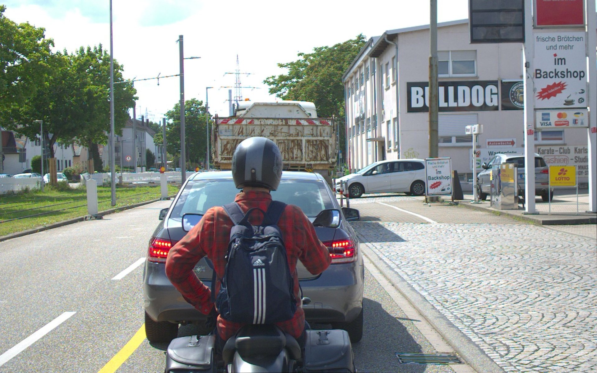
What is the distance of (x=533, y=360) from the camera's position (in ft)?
26.9

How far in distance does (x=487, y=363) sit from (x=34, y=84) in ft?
180

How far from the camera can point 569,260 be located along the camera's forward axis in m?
15.6

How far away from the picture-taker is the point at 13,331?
32.9 ft

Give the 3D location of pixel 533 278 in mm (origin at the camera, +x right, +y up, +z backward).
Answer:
(2991, -1204, -13463)

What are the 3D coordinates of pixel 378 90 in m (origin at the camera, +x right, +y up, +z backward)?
(5.14, 5.73, -66.44)

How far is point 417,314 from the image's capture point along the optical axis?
11.0m

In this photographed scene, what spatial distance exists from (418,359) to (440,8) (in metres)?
29.1

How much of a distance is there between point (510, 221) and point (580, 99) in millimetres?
3627

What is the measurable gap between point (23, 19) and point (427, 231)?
40.6 m

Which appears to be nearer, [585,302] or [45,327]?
[45,327]

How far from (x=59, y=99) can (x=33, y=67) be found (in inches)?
518

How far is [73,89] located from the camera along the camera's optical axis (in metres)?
71.9

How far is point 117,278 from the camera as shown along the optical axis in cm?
1428

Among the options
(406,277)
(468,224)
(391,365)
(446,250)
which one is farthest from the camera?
(468,224)

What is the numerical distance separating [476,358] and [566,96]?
18190 millimetres

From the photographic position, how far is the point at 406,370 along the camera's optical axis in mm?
8136

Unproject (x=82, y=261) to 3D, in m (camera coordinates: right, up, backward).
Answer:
(-3.42, -1.25, -17.05)

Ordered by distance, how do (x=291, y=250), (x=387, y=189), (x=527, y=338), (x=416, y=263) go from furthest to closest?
(x=387, y=189), (x=416, y=263), (x=527, y=338), (x=291, y=250)

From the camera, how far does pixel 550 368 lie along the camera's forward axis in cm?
787

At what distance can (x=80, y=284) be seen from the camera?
1371cm

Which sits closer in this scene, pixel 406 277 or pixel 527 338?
pixel 527 338

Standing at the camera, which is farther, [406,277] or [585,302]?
[406,277]
